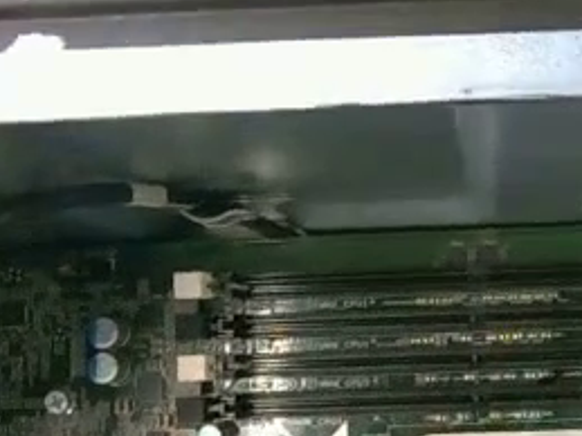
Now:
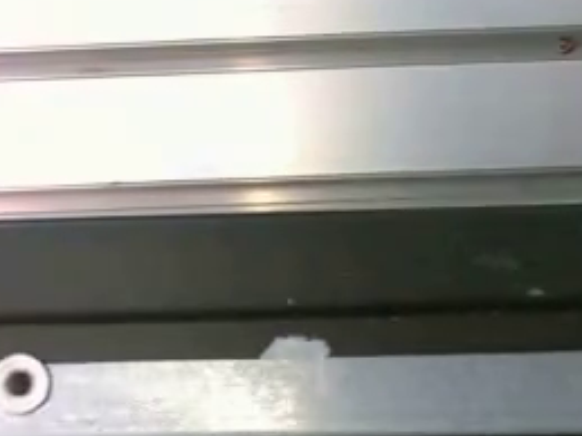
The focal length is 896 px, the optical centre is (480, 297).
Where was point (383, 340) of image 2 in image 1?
[108, 36]
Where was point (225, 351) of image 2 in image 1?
out of view
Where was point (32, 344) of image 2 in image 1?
out of view
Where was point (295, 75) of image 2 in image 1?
out of view
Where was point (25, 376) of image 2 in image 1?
out of view
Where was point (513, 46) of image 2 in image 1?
out of view
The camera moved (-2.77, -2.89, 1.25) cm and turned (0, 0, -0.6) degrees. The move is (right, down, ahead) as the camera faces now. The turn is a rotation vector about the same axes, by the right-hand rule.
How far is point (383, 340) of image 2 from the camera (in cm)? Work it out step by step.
Match in image 1: (108, 36)
Lens distortion: small
Corrected for the turn = (108, 36) rotated by (0, 0, 0.6) degrees = (111, 32)
Shift in y = 32 - 340 = -308 px
Pixels from centre = 32 - 297 = -265 px
Depth = (focal length × move down - pixels from centre × move ahead) / shift = (896 × (-2.89) - (-265) × 1.25) / (-308) = (-2589.44 - (-331.25)) / (-308) = -2258.19 / (-308) = 7.3 cm
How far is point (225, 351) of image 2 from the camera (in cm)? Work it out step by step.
Match in image 1: out of view, so can't triangulate
Depth by eye ≈ 7.3 cm
